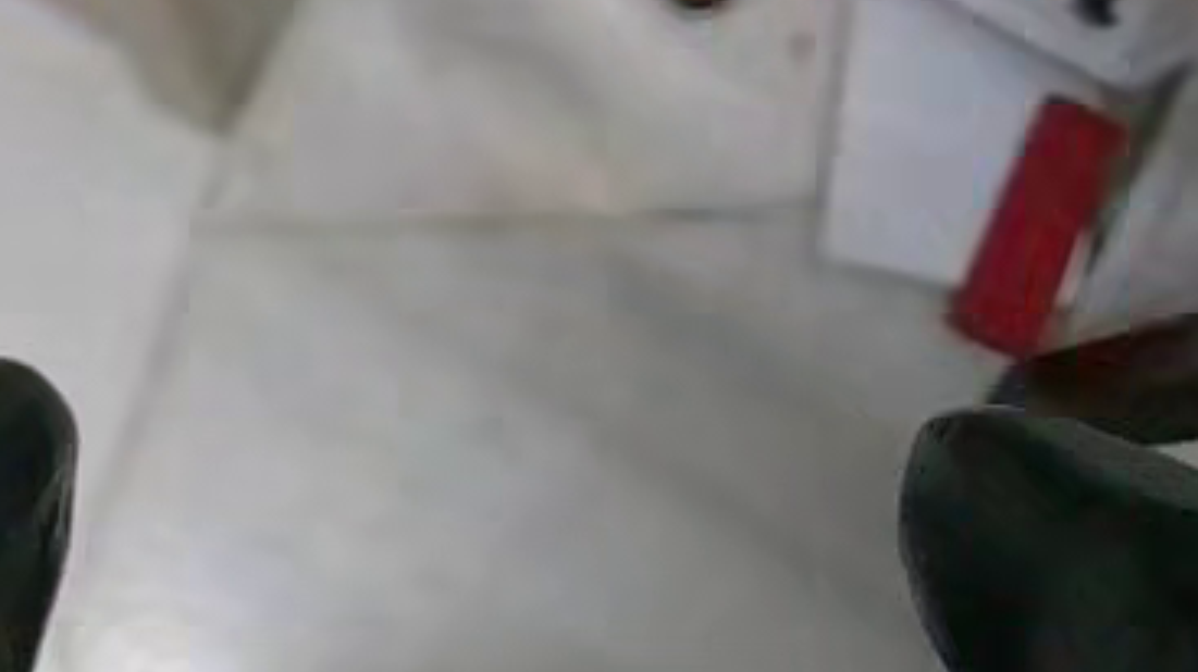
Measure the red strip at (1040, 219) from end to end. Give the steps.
Physical size ≈ 13.0 cm
Opposite edges: (985, 343), (1091, 108)
Size in pixels = √((1091 - 985)² + (343 - 108)²) = 258 px
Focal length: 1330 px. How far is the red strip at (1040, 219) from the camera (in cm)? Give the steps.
Depth = focal length × physical size / size in pixels = 1330 × 13.0 / 258 = 67.0 cm
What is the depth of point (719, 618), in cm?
65.8
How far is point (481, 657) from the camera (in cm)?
65.9
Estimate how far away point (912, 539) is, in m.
0.102
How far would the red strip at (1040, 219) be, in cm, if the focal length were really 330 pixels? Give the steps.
Depth = focal length × physical size / size in pixels = 330 × 13.0 / 258 = 16.6 cm
